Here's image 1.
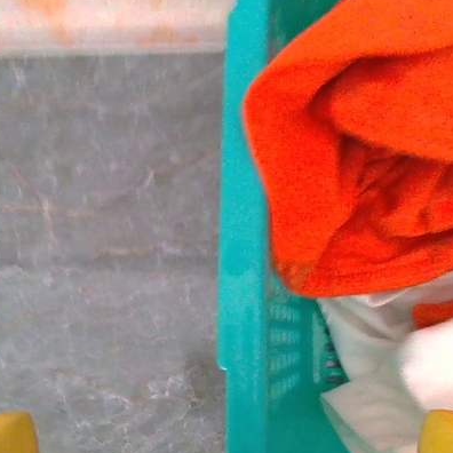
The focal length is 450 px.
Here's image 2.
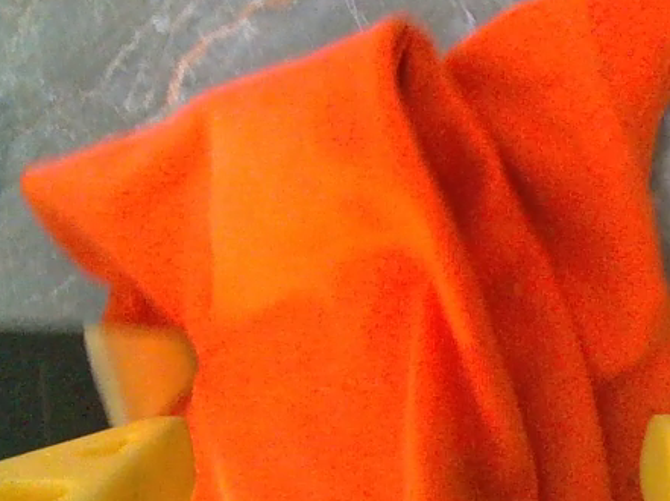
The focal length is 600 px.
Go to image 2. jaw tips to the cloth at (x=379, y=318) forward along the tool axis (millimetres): 55
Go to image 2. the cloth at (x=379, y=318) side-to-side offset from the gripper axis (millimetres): left: 9
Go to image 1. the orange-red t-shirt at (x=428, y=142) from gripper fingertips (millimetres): 117
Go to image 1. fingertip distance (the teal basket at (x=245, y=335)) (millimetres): 64
